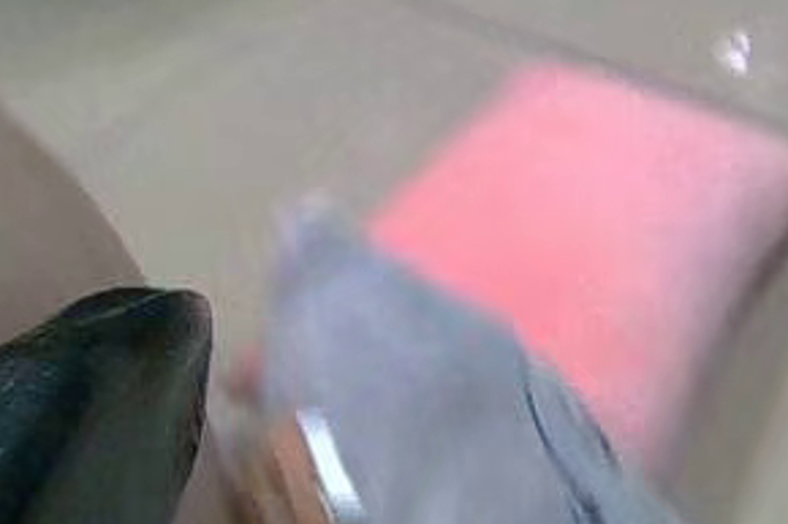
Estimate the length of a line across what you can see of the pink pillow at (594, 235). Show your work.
Physical size ≈ 20.8 cm
Edge pixels: (443, 150), (731, 313)
Size in the image = √((731 − 443)² + (313 − 150)²) = 331 px
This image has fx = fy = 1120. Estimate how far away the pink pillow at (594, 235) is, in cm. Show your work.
Distance from the camera = focal length × physical size ÷ size in the image = 1120 × 20.8 ÷ 331 = 70.4 cm
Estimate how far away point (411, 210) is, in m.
0.68
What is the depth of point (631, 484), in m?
0.33
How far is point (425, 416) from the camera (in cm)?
31.9
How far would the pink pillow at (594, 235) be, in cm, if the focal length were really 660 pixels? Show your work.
Distance from the camera = focal length × physical size ÷ size in the image = 660 × 20.8 ÷ 331 = 41.5 cm
